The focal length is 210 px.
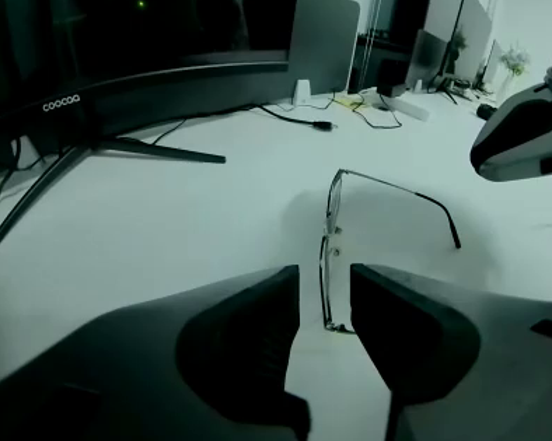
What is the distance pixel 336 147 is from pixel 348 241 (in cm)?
18.3

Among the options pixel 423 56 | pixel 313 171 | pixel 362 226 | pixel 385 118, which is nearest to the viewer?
pixel 362 226

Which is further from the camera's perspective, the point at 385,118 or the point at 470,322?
the point at 385,118

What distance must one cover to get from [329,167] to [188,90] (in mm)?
280

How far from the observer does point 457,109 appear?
0.545m

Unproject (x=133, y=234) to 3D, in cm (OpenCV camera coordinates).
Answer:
(-14.2, 1.9, 20.6)

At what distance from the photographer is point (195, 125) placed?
35.3 cm

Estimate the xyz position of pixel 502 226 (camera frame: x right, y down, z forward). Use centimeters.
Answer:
(30.0, 2.9, 19.3)

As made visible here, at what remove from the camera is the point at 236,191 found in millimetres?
249

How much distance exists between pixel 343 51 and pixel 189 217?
1.681 feet

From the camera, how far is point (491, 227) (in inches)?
7.69

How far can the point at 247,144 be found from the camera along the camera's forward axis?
31.4cm

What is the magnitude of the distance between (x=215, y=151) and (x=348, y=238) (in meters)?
0.221

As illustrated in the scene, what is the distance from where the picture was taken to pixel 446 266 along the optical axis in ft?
0.571

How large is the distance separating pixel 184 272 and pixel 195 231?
4.3cm

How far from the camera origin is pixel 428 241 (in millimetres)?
196

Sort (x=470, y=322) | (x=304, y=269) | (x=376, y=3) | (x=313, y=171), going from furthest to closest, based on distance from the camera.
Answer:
(x=376, y=3)
(x=313, y=171)
(x=304, y=269)
(x=470, y=322)

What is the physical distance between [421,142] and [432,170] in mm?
107

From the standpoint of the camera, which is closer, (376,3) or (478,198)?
(478,198)

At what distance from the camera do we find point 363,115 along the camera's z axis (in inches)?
16.55

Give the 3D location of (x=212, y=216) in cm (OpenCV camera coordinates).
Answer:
(-6.6, -0.3, 22.5)

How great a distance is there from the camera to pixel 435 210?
0.730 feet

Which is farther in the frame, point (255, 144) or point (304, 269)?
point (255, 144)
